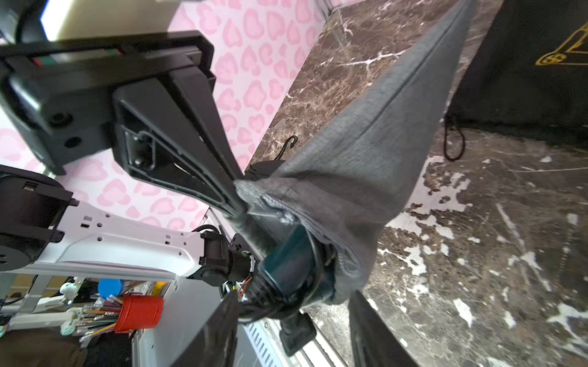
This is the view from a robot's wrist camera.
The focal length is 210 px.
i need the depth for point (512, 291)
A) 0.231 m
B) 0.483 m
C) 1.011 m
A
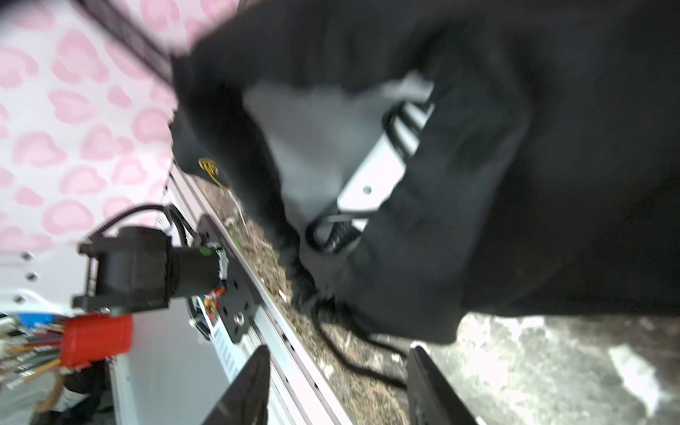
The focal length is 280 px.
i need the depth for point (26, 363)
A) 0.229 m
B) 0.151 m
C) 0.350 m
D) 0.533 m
D
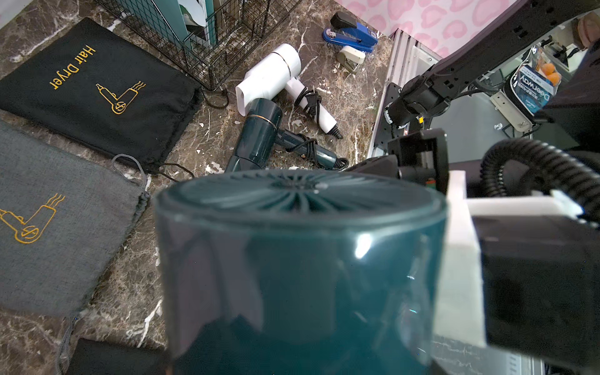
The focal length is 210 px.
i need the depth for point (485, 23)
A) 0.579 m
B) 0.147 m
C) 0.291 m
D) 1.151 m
A
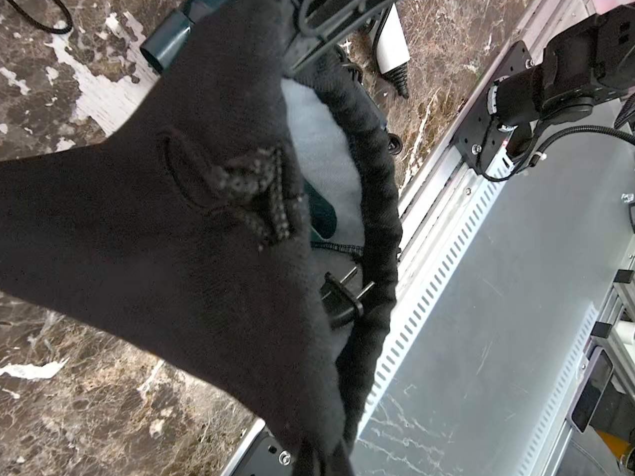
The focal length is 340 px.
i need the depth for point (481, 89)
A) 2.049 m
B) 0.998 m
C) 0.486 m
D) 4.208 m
C
